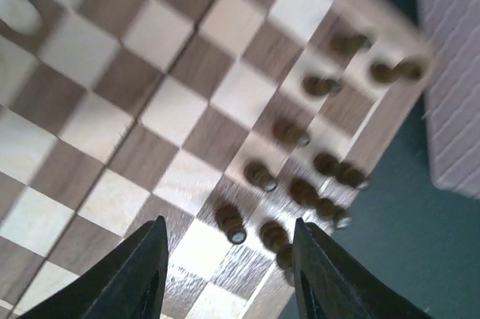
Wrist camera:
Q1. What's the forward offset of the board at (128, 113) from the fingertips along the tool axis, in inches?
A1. Estimated 3.4 inches.

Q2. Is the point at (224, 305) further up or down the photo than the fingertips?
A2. In the photo, the point at (224, 305) appears further down.

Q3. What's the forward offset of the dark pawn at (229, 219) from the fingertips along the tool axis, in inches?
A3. Estimated 2.6 inches.

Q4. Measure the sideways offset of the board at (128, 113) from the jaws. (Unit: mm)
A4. Close to 58 millimetres left.

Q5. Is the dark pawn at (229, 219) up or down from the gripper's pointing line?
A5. Go down.

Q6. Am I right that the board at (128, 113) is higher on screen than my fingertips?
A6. Yes.

